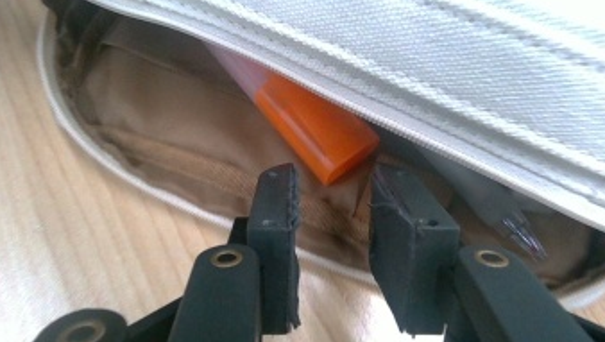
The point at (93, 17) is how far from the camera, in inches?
5.3 in

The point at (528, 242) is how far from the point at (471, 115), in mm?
54 mm

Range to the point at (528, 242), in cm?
10.1 cm

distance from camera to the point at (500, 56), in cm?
7.5 cm

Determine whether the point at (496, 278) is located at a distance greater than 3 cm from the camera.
yes

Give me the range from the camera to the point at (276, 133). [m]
0.121 m

